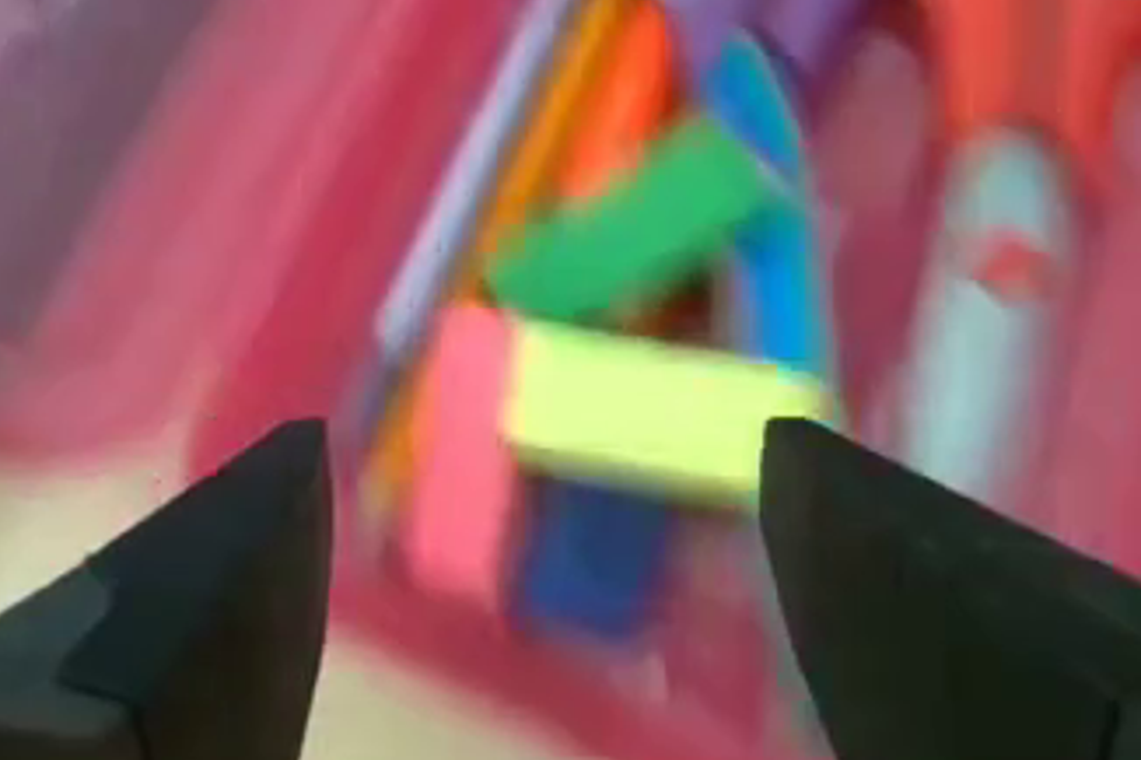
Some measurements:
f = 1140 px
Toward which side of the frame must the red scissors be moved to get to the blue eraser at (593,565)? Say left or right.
left
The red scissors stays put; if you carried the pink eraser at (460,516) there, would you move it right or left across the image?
right
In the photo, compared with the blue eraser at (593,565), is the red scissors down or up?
up
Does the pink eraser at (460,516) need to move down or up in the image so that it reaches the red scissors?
up
